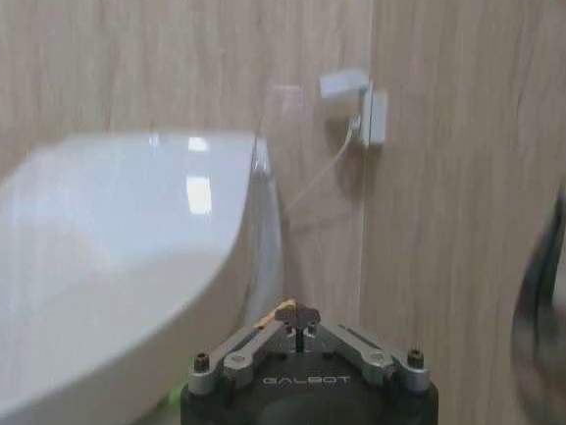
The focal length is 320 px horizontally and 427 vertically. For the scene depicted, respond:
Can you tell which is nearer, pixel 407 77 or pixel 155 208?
pixel 155 208

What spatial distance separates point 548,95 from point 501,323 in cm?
17.7

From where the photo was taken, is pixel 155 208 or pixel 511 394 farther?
pixel 155 208

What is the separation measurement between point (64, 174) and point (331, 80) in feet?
1.739

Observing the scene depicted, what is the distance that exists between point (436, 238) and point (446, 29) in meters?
0.236

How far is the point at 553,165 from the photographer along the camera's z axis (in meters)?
0.283

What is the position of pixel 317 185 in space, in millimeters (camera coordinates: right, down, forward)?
(87, -50, 808)

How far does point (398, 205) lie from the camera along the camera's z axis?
63.8 centimetres

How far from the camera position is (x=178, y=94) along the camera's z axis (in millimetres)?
811

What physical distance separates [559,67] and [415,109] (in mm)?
302

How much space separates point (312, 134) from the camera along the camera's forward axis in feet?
2.651

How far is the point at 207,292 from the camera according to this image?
319 millimetres

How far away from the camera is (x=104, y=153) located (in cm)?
52.7

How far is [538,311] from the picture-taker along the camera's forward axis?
0.291 meters

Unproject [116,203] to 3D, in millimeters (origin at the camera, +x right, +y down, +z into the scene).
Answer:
(-232, -9, 443)

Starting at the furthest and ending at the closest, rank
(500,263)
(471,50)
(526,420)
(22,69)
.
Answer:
1. (22,69)
2. (471,50)
3. (500,263)
4. (526,420)

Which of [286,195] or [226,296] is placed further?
[286,195]

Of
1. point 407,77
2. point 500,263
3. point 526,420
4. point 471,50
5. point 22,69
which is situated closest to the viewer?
point 526,420

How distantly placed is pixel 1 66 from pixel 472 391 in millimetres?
1099

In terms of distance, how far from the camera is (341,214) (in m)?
0.804

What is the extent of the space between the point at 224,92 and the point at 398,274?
0.528 metres

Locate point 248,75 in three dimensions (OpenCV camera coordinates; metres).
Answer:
(-0.086, -0.260, 0.810)

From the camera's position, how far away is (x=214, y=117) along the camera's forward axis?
816mm
